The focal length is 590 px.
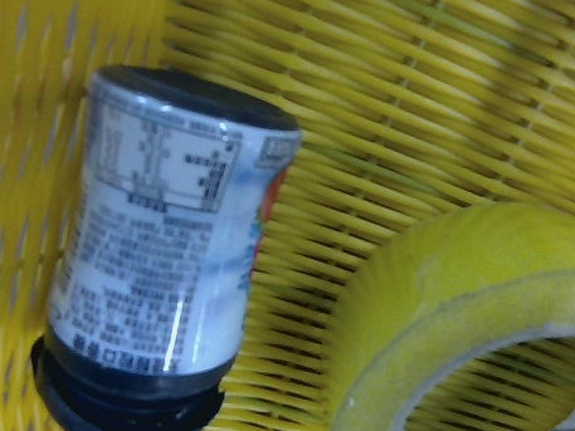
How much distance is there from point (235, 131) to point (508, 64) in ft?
0.281

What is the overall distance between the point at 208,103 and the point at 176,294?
0.142 feet

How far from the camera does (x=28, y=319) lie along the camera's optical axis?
15.9cm

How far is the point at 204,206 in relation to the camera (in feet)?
0.422

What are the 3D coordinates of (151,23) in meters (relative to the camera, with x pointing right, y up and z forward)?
(-0.035, 0.050, 0.157)

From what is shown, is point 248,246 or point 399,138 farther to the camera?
point 399,138

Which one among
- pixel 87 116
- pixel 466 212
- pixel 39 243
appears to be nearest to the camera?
pixel 87 116

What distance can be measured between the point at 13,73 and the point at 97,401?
75 mm

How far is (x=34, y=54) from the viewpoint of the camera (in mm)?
128

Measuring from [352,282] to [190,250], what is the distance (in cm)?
6.7

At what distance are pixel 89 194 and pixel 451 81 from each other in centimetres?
10.1

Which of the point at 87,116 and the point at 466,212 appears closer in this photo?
the point at 87,116

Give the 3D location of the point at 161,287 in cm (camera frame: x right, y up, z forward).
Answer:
(-2.8, -1.6, 13.3)

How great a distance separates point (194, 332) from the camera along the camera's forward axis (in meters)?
0.138

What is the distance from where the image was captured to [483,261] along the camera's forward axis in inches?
5.64

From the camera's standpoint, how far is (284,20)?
0.526 ft

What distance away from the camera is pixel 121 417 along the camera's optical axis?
141 millimetres

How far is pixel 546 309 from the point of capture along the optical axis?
0.130m

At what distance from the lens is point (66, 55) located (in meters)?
0.136

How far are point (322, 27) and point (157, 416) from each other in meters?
0.109

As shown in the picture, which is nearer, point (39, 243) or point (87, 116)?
point (87, 116)

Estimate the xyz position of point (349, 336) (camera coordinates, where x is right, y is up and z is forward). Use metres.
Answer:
(0.017, -0.034, 0.163)

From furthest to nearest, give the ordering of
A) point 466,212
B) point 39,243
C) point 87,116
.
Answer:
1. point 466,212
2. point 39,243
3. point 87,116
